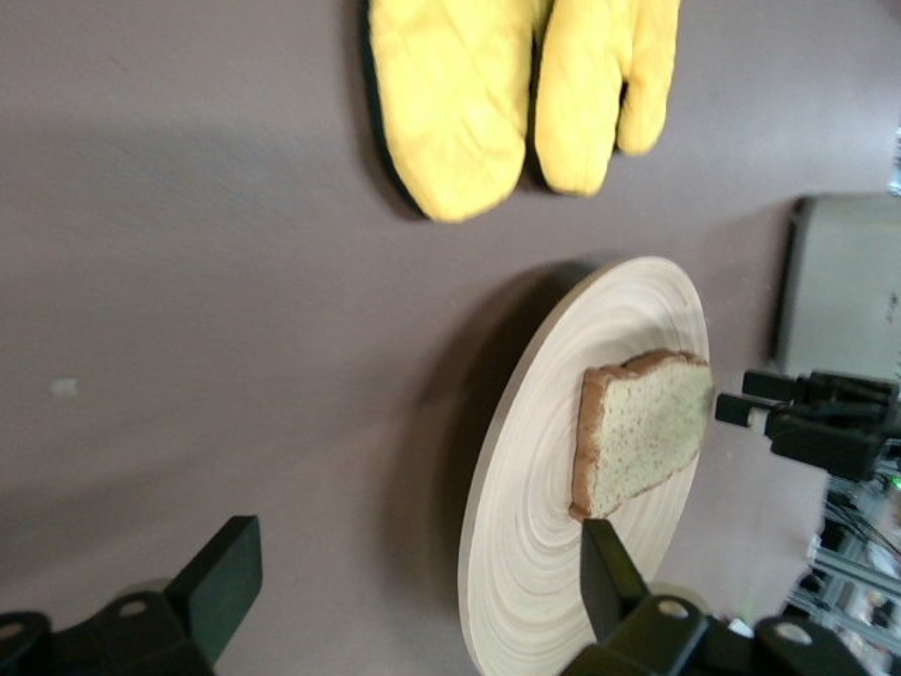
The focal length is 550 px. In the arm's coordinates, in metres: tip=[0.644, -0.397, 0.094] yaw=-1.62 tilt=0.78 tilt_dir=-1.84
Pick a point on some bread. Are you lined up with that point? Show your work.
Bread: pixel (645, 407)
Spot straight below the gripper: (274, 455)
Error right in the image ≈ 0.265 m
Error up in the image ≈ -0.042 m (measured parallel to the ground, though from here the point appears above the landing spot)
Image right, in the arm's axes = (cos(yaw), sin(yaw)) = (cos(-1.62), sin(-1.62)) = (-0.049, -0.999)
Image up, in the arm's axes = (-sin(yaw), cos(yaw)) = (0.999, -0.049)
Move = error right · image right + error up · image up = 0.265 · (-0.049, -0.999) + (-0.042) · (0.999, -0.049) = (-0.055, -0.263) m
Goal = tip + move = (0.644, -0.397) + (-0.055, -0.263) = (0.589, -0.660) m
Distance to move = √((-0.055)² + (-0.263)²) = 0.269 m
Lined up (within 0.02 m)? 0.269 ≥ 0.02, so no
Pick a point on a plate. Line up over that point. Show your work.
Plate: pixel (524, 620)
Spot straight below the gripper: (274, 455)
Error right in the image ≈ 0.142 m
Error up in the image ≈ -0.156 m
Image right, in the arm's axes = (cos(yaw), sin(yaw)) = (cos(-1.62), sin(-1.62)) = (-0.049, -0.999)
Image up, in the arm's axes = (-sin(yaw), cos(yaw)) = (0.999, -0.049)
Move = error right · image right + error up · image up = 0.142 · (-0.049, -0.999) + (-0.156) · (0.999, -0.049) = (-0.163, -0.134) m
Goal = tip + move = (0.644, -0.397) + (-0.163, -0.134) = (0.481, -0.531) m
Distance to move = √((-0.163)² + (-0.134)²) = 0.211 m
Lined up before the move (within 0.02 m)? 0.211 ≥ 0.02, so no
